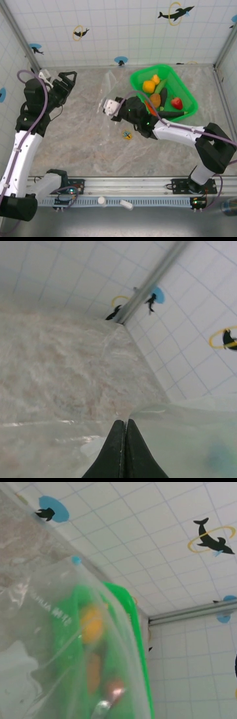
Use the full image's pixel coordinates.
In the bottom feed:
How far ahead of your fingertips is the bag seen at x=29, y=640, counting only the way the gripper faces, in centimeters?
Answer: The bag seen at x=29, y=640 lies ahead of the gripper tips, along the gripper axis, by 27.7 cm.
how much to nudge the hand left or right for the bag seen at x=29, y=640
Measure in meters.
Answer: Compared with the fingertips, the bag seen at x=29, y=640 sits off to the side by 0.154 m left.
